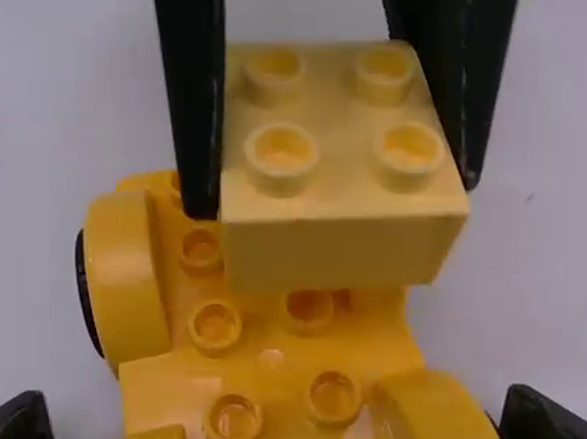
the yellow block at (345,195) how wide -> 1.3 in
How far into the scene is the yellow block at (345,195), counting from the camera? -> 2.9 in
